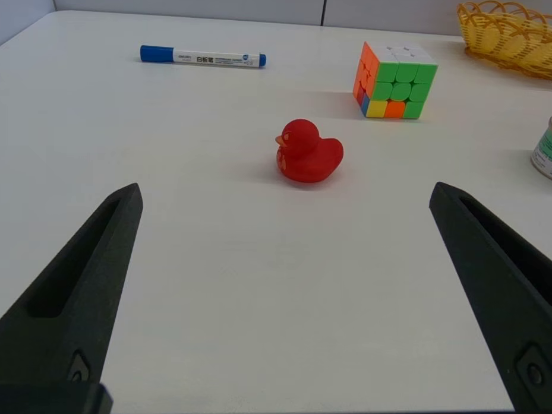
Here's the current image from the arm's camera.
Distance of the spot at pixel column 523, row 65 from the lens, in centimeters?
48.1 centimeters
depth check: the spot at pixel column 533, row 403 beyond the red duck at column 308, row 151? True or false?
false
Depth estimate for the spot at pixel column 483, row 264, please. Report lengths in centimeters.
9.6 centimeters
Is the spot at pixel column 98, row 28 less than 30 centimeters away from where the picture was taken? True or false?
false
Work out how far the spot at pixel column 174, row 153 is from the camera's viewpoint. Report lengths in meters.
0.307 meters
